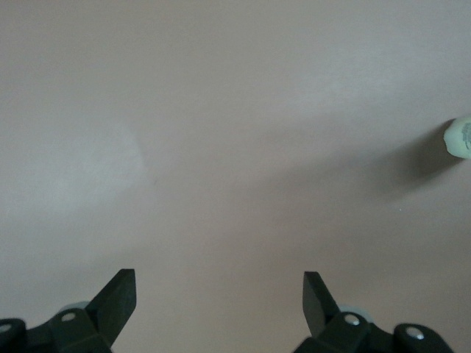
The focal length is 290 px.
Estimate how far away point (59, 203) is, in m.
0.450
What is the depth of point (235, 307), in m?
0.491
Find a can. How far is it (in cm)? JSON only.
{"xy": [459, 138], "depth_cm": 44.7}
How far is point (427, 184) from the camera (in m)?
0.490
